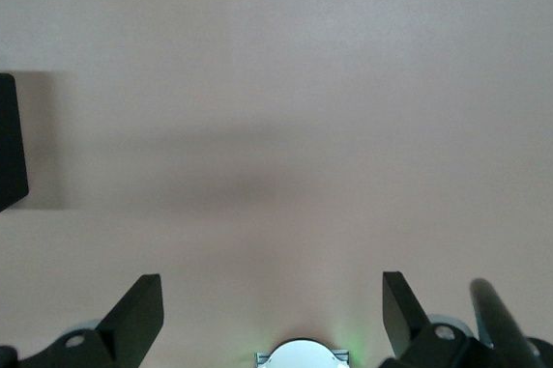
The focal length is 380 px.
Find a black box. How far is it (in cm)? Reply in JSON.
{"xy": [6, 164], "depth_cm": 61.7}
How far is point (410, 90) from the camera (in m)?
0.639
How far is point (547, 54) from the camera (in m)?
0.622
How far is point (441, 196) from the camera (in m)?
0.676
